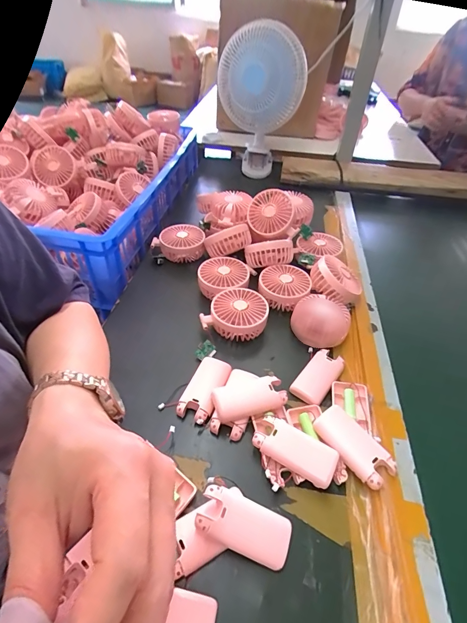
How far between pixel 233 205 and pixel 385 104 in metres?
1.348

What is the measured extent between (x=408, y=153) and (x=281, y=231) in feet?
1.908

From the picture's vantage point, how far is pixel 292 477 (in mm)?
376

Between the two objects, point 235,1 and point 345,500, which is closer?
point 345,500

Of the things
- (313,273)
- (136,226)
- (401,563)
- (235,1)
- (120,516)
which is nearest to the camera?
(120,516)

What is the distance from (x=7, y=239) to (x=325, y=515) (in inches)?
16.11

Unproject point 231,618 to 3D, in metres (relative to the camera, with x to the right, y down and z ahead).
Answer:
(-0.002, 0.271, 0.295)

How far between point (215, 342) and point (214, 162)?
0.778m

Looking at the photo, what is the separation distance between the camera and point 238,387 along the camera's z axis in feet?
1.413

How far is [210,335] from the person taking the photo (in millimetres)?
508

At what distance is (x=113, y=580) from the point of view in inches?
4.55

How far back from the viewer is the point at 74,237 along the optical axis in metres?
0.529

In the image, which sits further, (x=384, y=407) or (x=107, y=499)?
(x=384, y=407)

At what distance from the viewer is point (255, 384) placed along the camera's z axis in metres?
0.440

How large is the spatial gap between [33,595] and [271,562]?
261 mm

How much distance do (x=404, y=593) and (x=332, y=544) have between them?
68mm

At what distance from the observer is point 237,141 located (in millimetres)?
1038

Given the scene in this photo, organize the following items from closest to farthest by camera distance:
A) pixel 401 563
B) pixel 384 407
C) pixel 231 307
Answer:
pixel 401 563, pixel 384 407, pixel 231 307

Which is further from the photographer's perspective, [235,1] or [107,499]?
[235,1]

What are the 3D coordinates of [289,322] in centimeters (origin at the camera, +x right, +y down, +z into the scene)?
(9.0, 1.8, 53.6)

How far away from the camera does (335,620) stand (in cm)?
30.0

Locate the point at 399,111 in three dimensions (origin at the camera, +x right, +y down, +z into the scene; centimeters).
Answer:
(65.7, -79.0, 132.7)

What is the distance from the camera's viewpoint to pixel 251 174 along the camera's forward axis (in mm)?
960
